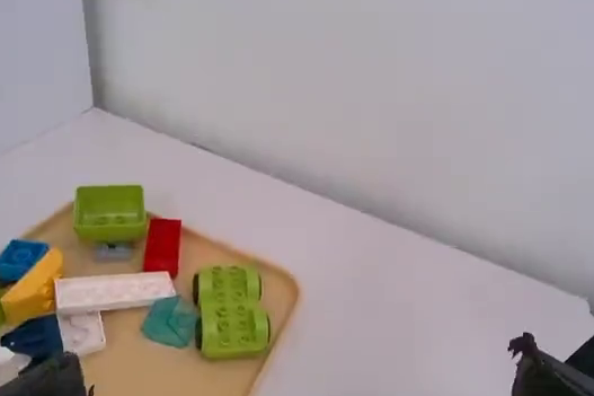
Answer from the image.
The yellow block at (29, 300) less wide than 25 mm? No.
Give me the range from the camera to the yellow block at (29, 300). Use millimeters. Estimated at 354 mm.
